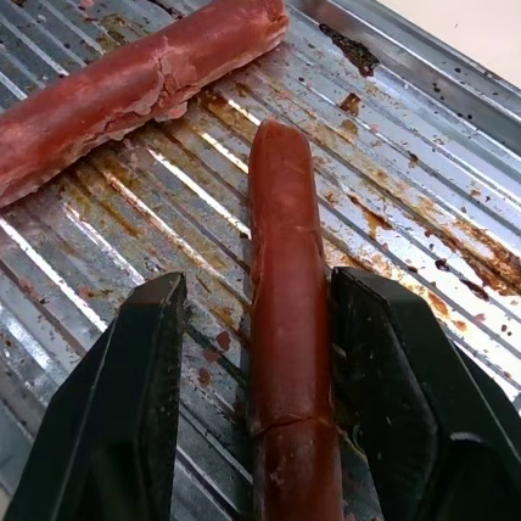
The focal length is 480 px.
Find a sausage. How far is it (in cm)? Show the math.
Location: (146, 78)
Edges: (96, 62), (131, 130)
Apparent span = sqrt((131 - 96)^2 + (130 - 62)^2) = 76 px
Actual span ≈ 1.7 cm
Depth = focal length * actual span / apparent span = 480 * 1.7 / 76 = 10.7 cm
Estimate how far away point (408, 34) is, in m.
0.140
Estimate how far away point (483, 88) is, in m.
0.133
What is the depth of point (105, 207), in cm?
11.8
